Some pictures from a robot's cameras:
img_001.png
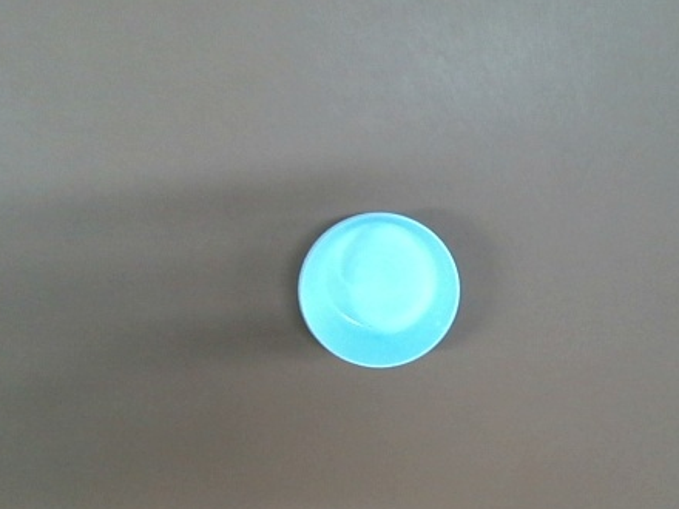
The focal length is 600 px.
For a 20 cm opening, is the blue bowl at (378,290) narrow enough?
Yes
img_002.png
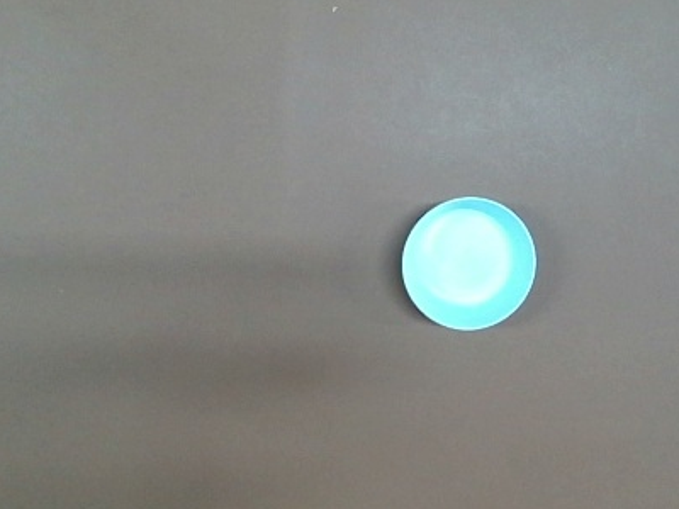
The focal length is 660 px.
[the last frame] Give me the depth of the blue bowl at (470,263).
63 cm
